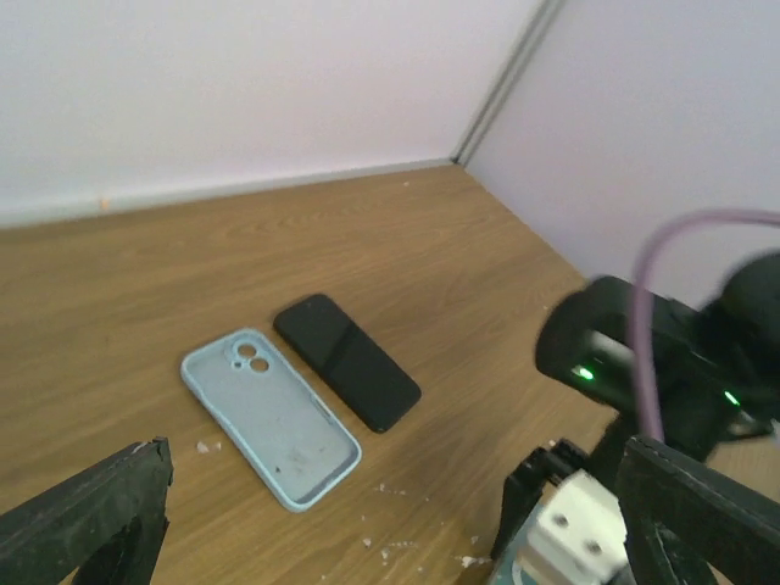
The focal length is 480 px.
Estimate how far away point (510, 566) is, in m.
0.335
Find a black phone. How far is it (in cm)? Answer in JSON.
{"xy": [372, 384], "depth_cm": 43.7}
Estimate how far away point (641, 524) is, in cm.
8.5
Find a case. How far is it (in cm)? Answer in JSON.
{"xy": [285, 432], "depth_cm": 37.5}
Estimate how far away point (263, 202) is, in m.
0.564
